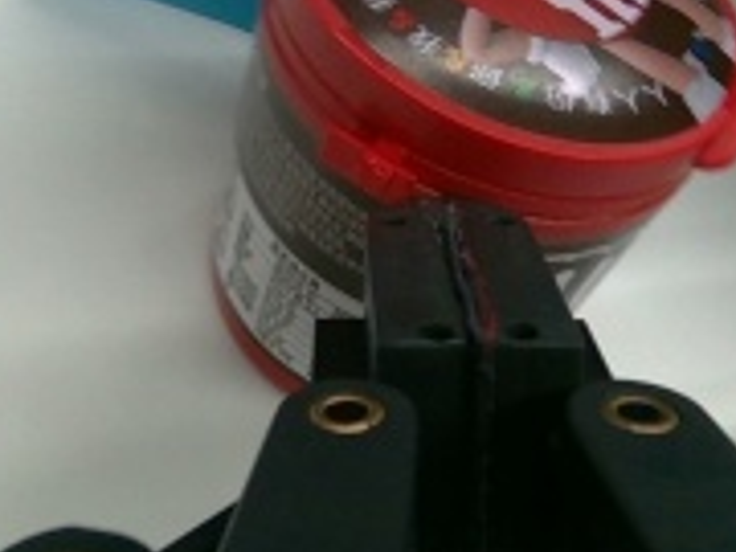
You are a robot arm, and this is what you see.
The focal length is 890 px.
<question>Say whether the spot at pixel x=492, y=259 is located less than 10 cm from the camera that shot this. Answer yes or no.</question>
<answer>Yes.</answer>
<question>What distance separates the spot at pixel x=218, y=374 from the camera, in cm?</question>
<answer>15.3 cm.</answer>
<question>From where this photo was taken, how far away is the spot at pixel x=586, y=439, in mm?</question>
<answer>67 mm.</answer>
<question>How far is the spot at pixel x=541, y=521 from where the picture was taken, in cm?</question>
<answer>7.8 cm.</answer>
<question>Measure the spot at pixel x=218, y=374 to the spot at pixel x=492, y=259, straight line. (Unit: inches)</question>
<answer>3.2 in.</answer>
